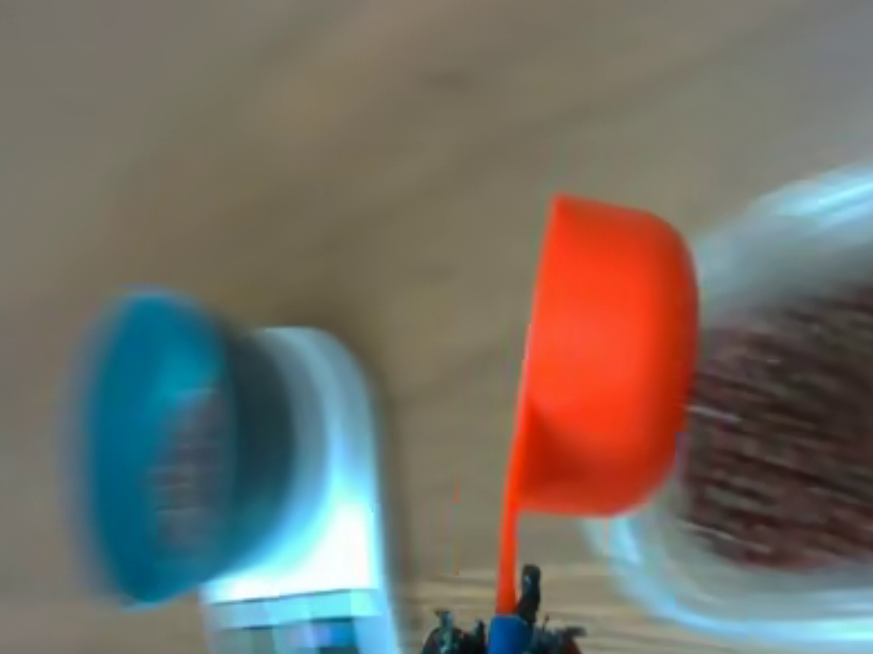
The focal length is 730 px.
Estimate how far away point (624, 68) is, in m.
0.330
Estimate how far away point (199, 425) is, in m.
0.445
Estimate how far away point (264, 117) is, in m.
0.516
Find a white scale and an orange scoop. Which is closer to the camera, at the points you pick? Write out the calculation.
White scale: at (298, 614), depth: about 42.2 cm
Orange scoop: at (608, 358), depth: about 12.1 cm
Comparison: 12.1 < 42.2
Answer: orange scoop
